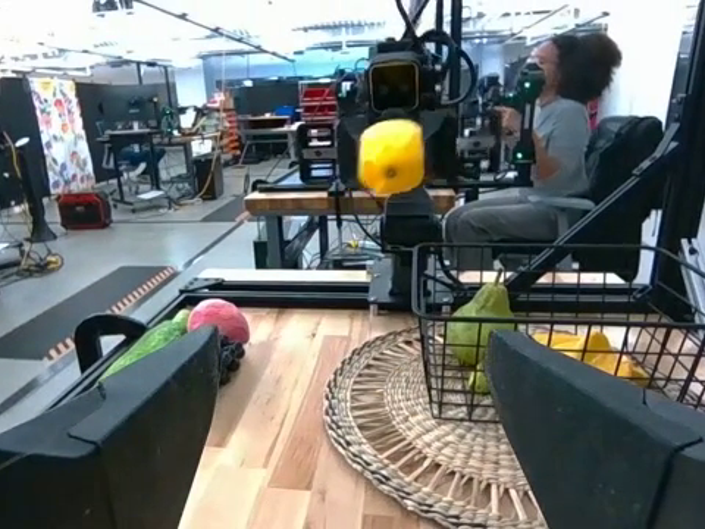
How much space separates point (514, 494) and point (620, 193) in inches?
17.72

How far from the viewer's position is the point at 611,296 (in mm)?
706

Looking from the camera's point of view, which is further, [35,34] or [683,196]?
[35,34]

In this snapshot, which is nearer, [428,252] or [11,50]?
[428,252]

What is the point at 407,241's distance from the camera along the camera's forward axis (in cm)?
67.9

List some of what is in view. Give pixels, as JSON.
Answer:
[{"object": "person", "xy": [552, 118]}]

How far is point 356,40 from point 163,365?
5.455m

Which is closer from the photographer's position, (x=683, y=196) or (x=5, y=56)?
(x=683, y=196)

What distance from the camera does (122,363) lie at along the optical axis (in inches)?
19.34

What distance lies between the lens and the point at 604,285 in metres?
0.713

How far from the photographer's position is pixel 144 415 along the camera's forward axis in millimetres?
65

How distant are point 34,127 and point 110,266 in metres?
2.195

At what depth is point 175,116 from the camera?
5244 mm

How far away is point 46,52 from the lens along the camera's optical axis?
496.1 centimetres

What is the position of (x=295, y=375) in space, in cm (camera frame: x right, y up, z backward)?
(-6.8, -13.2, -56.2)

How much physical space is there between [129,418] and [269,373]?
1.712 ft

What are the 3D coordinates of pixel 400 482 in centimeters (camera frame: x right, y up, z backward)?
(3.9, -18.0, -39.3)

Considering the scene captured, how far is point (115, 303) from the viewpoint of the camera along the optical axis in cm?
291.4
